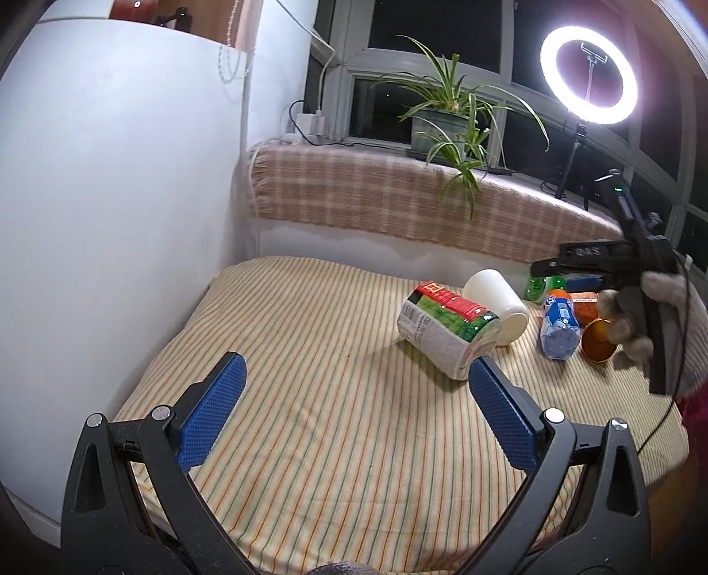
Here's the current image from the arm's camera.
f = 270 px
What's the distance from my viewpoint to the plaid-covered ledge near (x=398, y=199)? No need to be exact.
44 cm
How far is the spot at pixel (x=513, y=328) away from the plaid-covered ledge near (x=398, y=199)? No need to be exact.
28 cm
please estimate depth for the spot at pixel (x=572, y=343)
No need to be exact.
28 cm
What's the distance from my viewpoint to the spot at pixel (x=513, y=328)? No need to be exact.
31 cm
